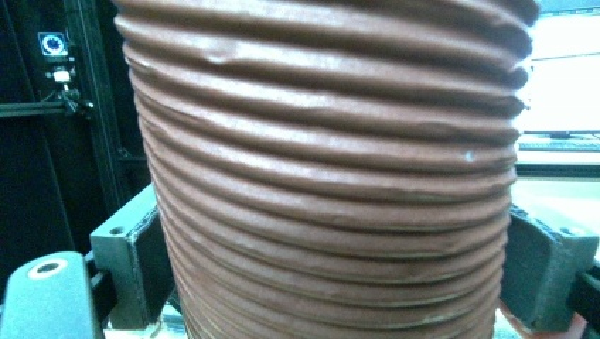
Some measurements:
Operator: How far away does the point at (84, 168) sit from the point where this was shot (cm)? Write numbers in words.
Robot: One hundred twenty centimetres
Operator: Not the pixel distance, the real one: how far is the point at (104, 24) from the point at (33, 139) (cm)? Write numbers in words.
Robot: Forty-nine centimetres
Operator: What's the range from the camera to the dark pole at pixel (82, 57) (cm)? Write numbers in words. If something is missing from the image, reply 'n/a'.
Robot: One hundred ten centimetres
